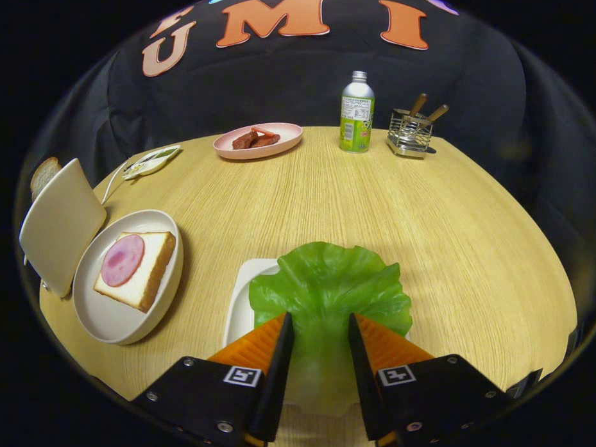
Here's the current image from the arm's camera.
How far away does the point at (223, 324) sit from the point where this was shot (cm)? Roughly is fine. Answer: I'd say 16 cm.
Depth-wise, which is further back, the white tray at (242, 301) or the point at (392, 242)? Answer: The point at (392, 242), I'd say.
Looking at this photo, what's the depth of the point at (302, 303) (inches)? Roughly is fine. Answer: Close to 6 in.
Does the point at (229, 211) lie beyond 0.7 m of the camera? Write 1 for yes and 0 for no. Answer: 0
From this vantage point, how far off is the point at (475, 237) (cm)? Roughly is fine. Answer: It's 20 cm away.
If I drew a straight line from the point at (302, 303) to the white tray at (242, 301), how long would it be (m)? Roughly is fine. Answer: Looks like 0.06 m.
